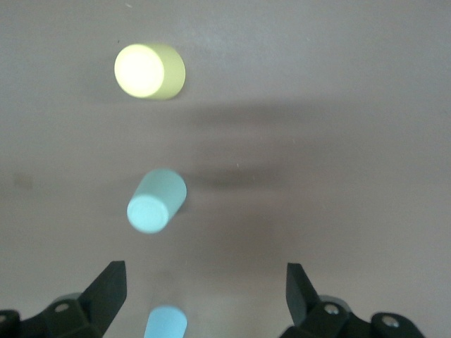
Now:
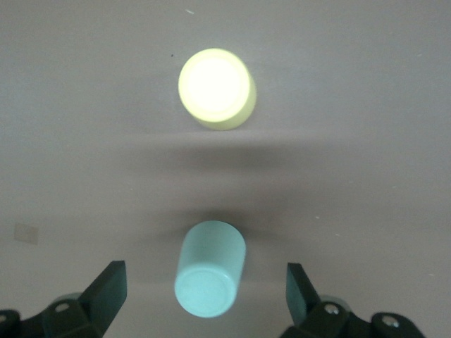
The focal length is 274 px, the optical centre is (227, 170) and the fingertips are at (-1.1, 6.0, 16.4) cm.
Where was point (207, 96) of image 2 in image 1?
[134, 79]
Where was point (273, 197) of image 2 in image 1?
[204, 151]
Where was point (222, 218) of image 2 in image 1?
[168, 167]
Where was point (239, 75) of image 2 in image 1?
[154, 64]
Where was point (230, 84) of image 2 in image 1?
[149, 71]
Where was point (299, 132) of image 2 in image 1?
[220, 100]
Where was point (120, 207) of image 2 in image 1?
[91, 159]
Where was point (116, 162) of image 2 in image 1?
[84, 125]
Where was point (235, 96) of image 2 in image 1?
[153, 78]
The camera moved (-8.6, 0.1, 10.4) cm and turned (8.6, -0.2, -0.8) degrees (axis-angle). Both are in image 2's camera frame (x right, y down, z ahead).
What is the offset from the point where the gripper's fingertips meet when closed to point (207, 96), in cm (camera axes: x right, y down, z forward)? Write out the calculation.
Match in image 1: (134, 79)
Lens distortion: small
Without the rotation = (134, 79) rotated by (-8.6, 0.2, 0.8) degrees = (139, 122)
Shift in x = 139 - 207 = -68 px
Pixels from centre = 139 - 227 = -88 px
Depth = (focal length * move right - pixels from centre * move ahead) / shift = (274 * (-8.6) - (-88) * 10.4) / (-68) = (-2356.4 - (-915.2)) / (-68) = -1441.2 / (-68) = 21.2 cm
Right of the camera = (x - centre x) * depth / focal length = (207 - 227) * 21.2 / 274 = -1.5 cm
Down from the camera = (y - centre y) * depth / focal length = (96 - 170) * 21.2 / 274 = -5.7 cm
From the fingertips = (right, down, depth) - fingertips = (-1.5, -5.7, 21.2) - (-1.1, 6.0, 16.4) = (-0.4, -11.7, 4.8) cm
If I closed now, would that point be between the fingertips? no
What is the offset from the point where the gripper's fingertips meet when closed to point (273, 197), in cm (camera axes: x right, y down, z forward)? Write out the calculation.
Match in image 1: (204, 151)
Lens distortion: small
Without the rotation = (204, 151) rotated by (-8.6, 0.2, 0.8) degrees = (205, 192)
Shift in x = 205 - 273 = -68 px
Pixels from centre = 205 - 227 = -22 px
Depth = (focal length * move right - pixels from centre * move ahead) / shift = (274 * (-8.6) - (-22) * 10.4) / (-68) = (-2356.4 - (-228.8)) / (-68) = -2127.6 / (-68) = 31.3 cm
Right of the camera = (x - centre x) * depth / focal length = (273 - 227) * 31.3 / 274 = 5.3 cm
Down from the camera = (y - centre y) * depth / focal length = (197 - 170) * 31.3 / 274 = 3.1 cm
From the fingertips = (right, down, depth) - fingertips = (5.3, 3.1, 31.3) - (-1.1, 6.0, 16.4) = (6.4, -2.9, 14.9) cm
If I closed now, would that point be between the fingertips? no
